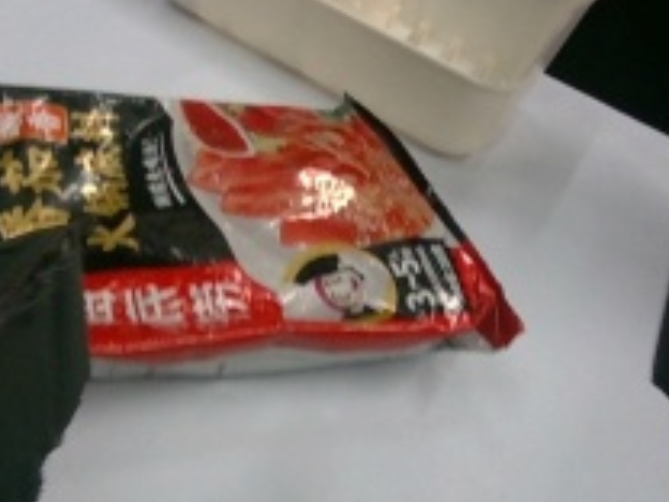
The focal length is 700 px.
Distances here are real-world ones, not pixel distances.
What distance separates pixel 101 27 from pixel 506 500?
12.16 inches

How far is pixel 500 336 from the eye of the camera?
24.3 cm

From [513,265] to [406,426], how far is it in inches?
4.74

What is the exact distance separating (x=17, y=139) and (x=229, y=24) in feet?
0.585

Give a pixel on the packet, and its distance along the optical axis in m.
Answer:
[191,220], 0.248 m

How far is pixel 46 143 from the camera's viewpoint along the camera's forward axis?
0.854 ft

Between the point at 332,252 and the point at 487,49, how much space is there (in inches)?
10.79

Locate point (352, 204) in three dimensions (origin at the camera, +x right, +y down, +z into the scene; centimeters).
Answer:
(0.6, -1.7, 26.1)

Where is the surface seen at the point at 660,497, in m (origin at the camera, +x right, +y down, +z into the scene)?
(0.117, 0.088, 0.255)

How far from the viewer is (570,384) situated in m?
0.283

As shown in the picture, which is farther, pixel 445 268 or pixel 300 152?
pixel 300 152

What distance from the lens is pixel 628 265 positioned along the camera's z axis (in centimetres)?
36.3

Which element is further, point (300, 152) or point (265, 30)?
point (265, 30)

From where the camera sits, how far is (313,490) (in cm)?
21.2

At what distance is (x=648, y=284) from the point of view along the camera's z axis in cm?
35.5

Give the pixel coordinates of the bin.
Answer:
(400, 62)

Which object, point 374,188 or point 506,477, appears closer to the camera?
point 506,477

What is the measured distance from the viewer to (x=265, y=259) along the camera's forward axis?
24.1cm

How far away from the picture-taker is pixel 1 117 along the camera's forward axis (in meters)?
0.259
